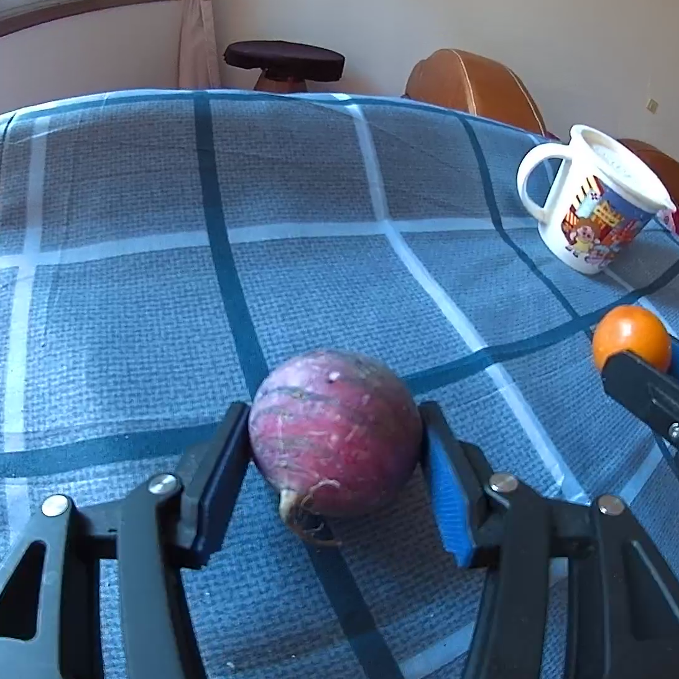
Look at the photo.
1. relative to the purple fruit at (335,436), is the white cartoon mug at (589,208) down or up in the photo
Up.
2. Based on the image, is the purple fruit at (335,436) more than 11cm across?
No.
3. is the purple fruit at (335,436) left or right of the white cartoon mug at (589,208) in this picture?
Left.
